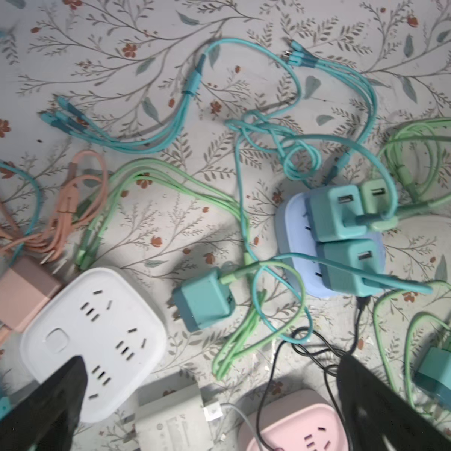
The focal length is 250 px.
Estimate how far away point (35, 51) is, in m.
0.26
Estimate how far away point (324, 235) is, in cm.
21.8
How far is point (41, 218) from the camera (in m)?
0.24
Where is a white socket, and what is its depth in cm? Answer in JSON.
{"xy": [100, 324], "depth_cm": 21.1}
